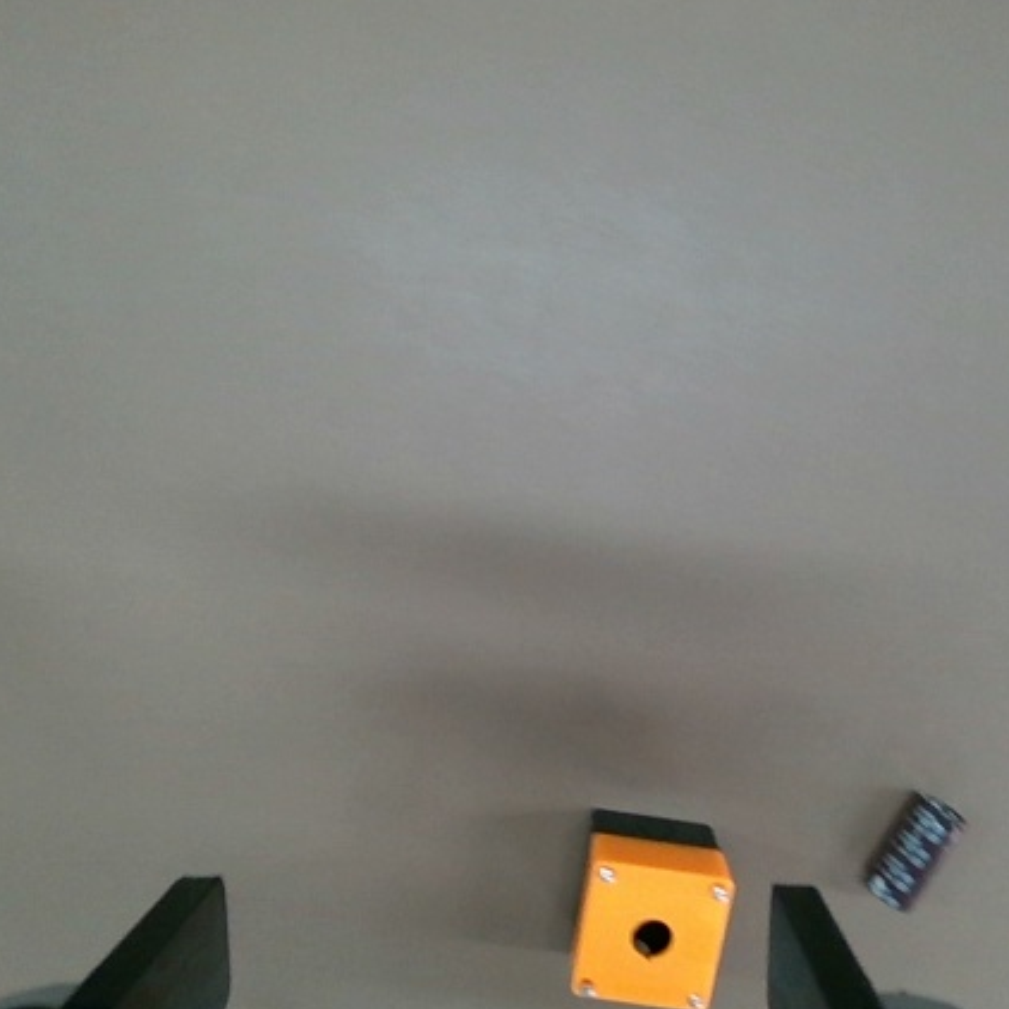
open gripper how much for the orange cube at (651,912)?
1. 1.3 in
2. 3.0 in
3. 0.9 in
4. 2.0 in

2

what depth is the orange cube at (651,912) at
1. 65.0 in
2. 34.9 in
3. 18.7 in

3

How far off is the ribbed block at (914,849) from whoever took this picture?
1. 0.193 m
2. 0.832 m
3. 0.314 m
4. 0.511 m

4

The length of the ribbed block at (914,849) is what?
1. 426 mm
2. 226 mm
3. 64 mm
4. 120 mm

3

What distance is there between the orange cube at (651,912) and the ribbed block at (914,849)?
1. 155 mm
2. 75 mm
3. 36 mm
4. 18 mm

1

